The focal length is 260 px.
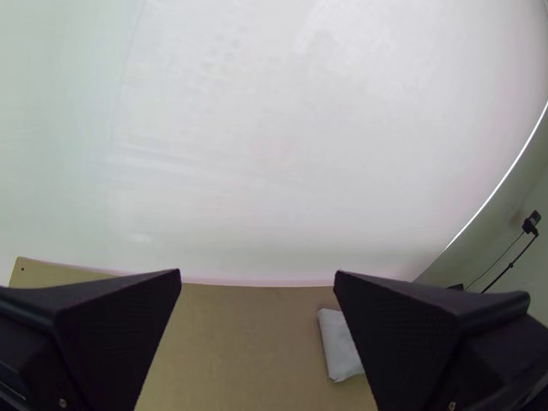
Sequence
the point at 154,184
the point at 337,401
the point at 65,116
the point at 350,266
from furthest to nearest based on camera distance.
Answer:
the point at 350,266
the point at 337,401
the point at 154,184
the point at 65,116

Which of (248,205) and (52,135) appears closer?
(52,135)

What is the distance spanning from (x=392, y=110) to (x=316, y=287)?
0.486 metres

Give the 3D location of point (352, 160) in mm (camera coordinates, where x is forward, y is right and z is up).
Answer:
(471, 147, 84)

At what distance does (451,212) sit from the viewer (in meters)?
0.782

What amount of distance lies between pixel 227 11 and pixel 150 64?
0.368 ft

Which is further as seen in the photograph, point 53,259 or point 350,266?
point 350,266

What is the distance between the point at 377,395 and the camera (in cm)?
6.5

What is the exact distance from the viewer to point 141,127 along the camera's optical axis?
31.3cm

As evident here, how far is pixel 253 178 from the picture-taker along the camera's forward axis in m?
0.433

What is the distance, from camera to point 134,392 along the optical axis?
58 millimetres

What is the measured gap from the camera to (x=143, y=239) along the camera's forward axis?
17.49 inches

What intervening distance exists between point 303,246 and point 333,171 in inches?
8.08

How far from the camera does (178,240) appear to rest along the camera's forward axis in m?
0.473

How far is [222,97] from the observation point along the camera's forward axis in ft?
1.061

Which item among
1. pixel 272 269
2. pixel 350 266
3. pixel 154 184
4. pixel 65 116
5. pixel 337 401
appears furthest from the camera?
pixel 350 266

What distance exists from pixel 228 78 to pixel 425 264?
1.110m

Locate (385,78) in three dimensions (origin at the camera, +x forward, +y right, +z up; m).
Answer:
(0.368, 0.185, 0.209)

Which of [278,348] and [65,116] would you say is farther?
[278,348]

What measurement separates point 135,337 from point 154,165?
0.339 meters

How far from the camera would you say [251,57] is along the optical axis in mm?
297

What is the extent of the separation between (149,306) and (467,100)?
67.2cm

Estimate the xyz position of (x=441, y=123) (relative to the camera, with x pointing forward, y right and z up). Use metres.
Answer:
(0.477, 0.374, 0.181)
